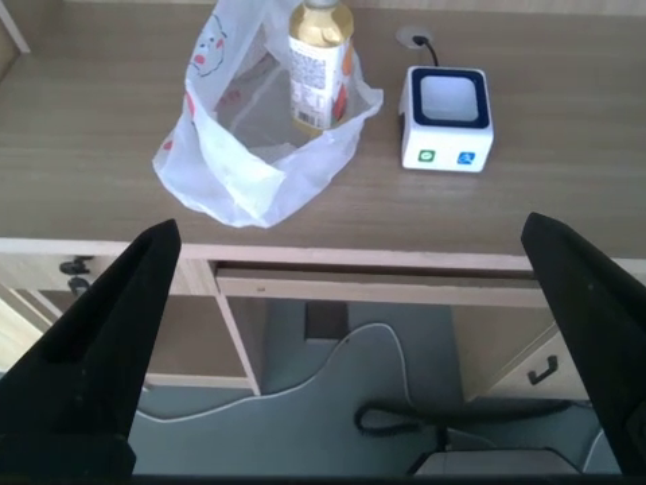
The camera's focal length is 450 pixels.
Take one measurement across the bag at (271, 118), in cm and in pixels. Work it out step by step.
Physical size ≈ 18.8 cm
Endpoints: (186, 72), (348, 160)
Size in pixels = √((348 − 186)² + (160 − 72)²) = 184 px
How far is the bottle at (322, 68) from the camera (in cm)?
50.2
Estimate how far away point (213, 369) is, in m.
1.014
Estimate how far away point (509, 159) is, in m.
0.535
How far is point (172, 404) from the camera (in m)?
1.074
